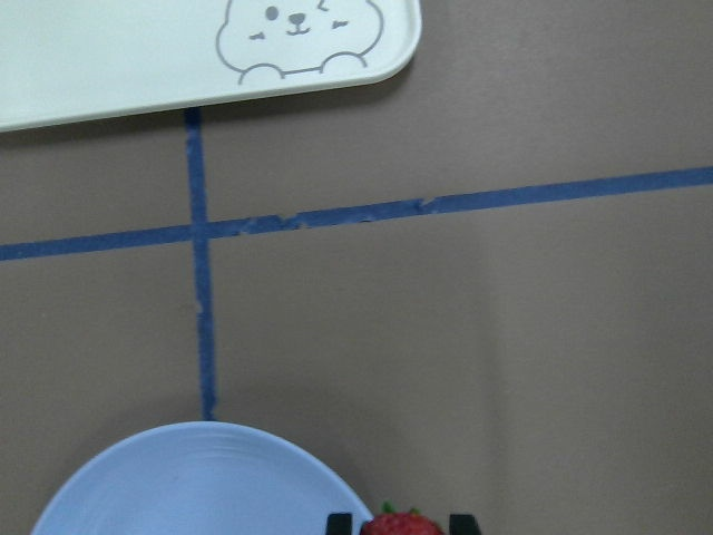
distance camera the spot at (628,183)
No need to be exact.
approx. 28 cm
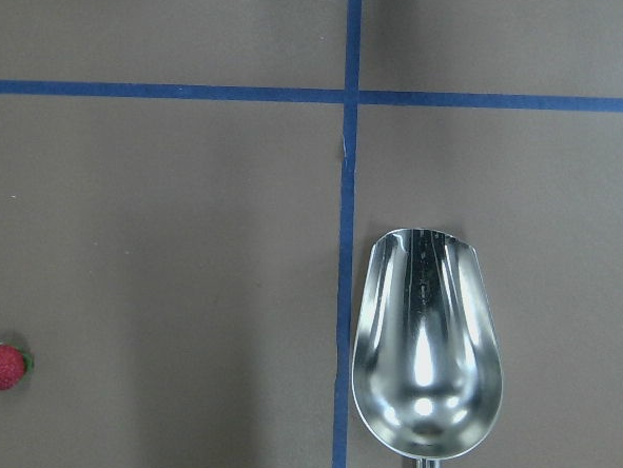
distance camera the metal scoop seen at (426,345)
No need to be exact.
approx. 34 cm
